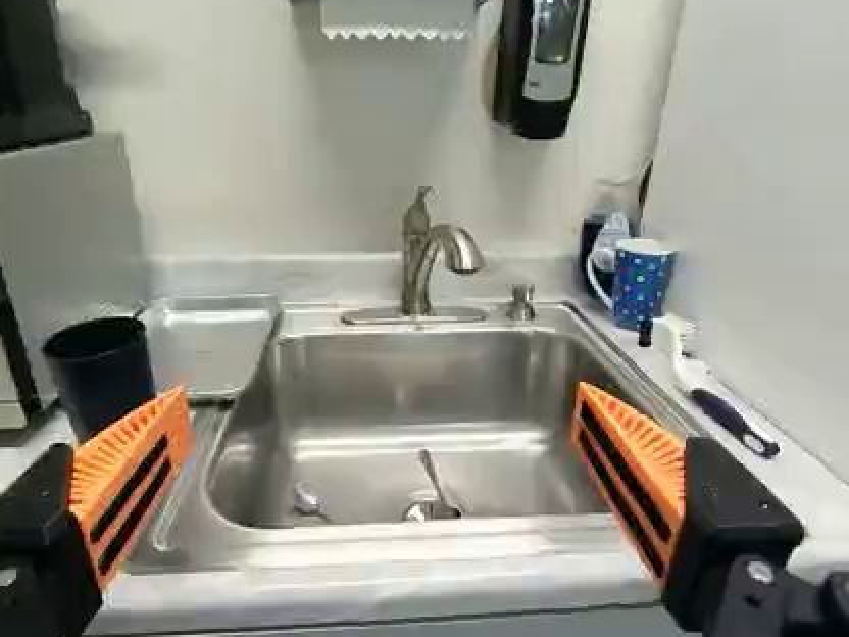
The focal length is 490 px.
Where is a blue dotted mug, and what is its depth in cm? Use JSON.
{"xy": [641, 282], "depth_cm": 80.6}
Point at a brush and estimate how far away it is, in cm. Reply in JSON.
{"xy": [709, 393], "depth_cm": 62.4}
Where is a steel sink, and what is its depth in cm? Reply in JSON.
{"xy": [409, 417], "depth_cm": 88.2}
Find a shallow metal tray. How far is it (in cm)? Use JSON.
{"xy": [241, 319], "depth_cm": 87.2}
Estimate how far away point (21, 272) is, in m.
0.536
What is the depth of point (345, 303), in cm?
94.1
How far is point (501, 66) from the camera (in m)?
0.818
